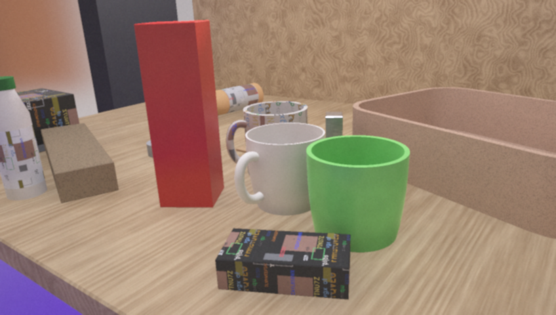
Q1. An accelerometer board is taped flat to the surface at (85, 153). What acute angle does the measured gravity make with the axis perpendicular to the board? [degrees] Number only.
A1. 0

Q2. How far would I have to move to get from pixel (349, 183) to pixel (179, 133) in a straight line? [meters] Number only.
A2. 0.196

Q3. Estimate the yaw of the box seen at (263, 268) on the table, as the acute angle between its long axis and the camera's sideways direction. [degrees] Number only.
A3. 10

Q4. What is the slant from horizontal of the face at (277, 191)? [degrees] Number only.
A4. 83

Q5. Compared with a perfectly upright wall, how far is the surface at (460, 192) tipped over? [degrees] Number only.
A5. 0

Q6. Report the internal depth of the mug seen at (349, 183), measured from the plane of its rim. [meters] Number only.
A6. 0.080

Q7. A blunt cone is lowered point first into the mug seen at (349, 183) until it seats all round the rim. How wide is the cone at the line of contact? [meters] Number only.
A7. 0.083

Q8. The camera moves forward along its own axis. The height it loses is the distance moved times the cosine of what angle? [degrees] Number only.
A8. 71

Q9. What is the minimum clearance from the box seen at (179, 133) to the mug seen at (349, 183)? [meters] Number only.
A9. 0.114

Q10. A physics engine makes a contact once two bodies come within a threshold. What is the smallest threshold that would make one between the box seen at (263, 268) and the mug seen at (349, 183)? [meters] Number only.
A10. 0.013

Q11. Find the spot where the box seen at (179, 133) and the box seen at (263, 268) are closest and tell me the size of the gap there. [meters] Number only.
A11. 0.105

